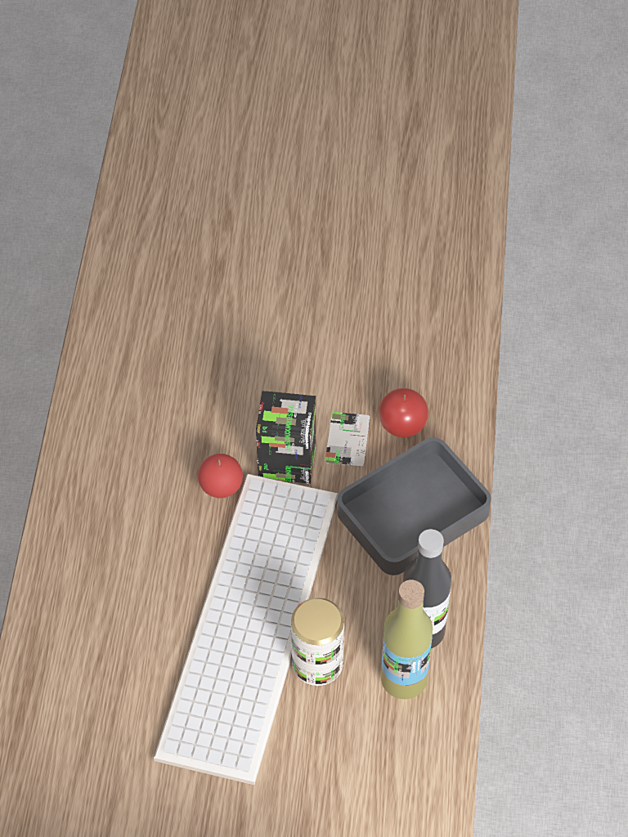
**I'd like to know which is nearer the camera: point [621, 612] or the tray located at [412, 503].
[A] the tray located at [412, 503]
[B] point [621, 612]**
[A]

**How far from the camera would you say the keyboard located at [247, 630] is?
[A] 5.74 metres
[B] 2.45 metres
[C] 3.75 metres**
[B]

**Work out how far the box located at [286, 436] is from the camera's viewpoint.
[A] 2.50 metres
[B] 4.11 metres
[C] 6.73 metres**
[A]

**How much more distant from the viewpoint is point [562, 570] than point [428, 484]?
[A] 1.51 metres
[B] 0.81 metres**
[B]

**Estimate the distance between the camera and the bottle located at [406, 644].
[A] 4.99 metres
[B] 2.29 metres**
[B]

